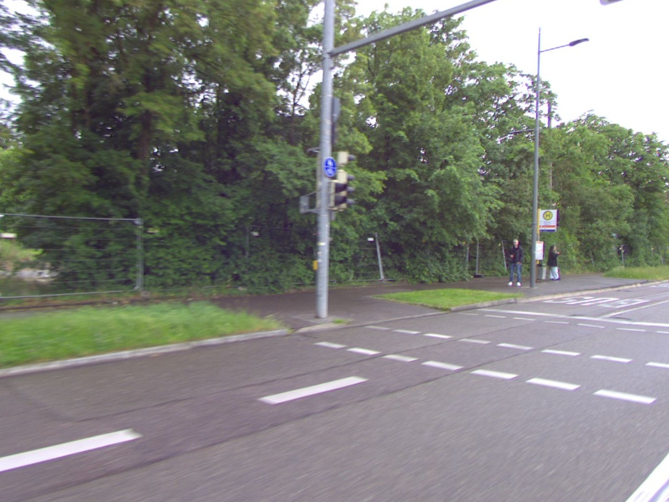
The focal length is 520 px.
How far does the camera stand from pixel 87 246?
48.5ft

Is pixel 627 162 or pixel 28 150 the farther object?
pixel 627 162

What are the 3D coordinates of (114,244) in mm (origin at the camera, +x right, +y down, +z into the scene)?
(-5567, -145, 12581)

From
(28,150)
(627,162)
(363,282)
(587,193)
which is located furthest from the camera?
(627,162)

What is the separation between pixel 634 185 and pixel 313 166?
3806cm

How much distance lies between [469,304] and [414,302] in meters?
1.41

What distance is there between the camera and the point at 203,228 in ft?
47.4

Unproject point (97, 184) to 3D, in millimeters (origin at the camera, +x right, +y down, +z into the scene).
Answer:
(-6697, -1811, 13937)

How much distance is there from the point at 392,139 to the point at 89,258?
13.2 meters

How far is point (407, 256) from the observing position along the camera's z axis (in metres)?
22.1

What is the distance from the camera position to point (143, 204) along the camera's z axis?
1339 centimetres

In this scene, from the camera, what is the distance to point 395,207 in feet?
69.2

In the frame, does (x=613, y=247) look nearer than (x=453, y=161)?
No

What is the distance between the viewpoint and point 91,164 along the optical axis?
12.3 meters

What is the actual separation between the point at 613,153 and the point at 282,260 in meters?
43.1

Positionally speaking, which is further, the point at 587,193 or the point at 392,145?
the point at 587,193

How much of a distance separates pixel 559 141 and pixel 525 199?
9818mm

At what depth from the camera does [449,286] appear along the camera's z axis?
1931 cm

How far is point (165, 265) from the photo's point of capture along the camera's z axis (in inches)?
545

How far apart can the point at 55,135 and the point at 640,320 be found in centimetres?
1426

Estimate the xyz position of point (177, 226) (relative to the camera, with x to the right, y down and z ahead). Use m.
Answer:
(-4.33, -0.64, 13.96)

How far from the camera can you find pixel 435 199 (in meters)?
20.6

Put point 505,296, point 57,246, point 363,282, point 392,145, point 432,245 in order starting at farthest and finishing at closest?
1. point 432,245
2. point 392,145
3. point 363,282
4. point 505,296
5. point 57,246
